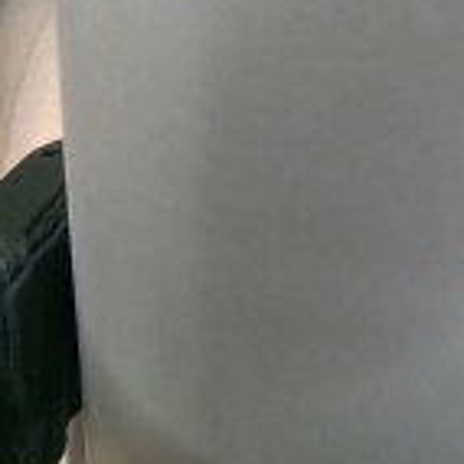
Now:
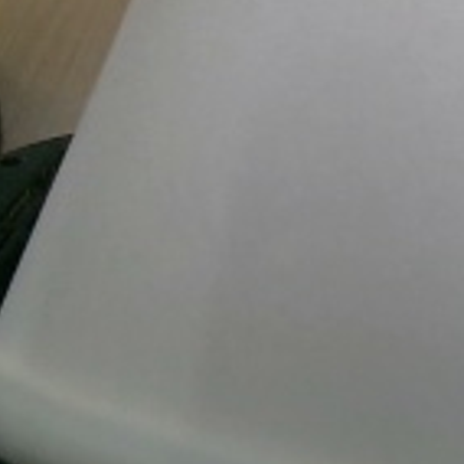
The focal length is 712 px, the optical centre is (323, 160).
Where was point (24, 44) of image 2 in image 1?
out of view
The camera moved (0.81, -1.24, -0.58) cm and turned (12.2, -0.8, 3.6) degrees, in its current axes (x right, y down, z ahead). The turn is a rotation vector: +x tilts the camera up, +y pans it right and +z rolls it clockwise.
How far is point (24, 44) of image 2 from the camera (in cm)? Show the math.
Same point in image 1: out of view, so can't triangulate
Depth ~ 26.3 cm
